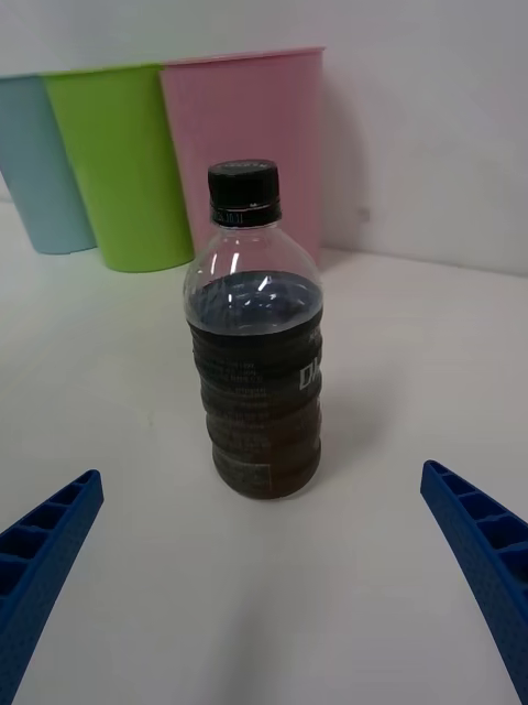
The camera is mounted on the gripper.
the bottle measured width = 62mm
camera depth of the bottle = 192mm
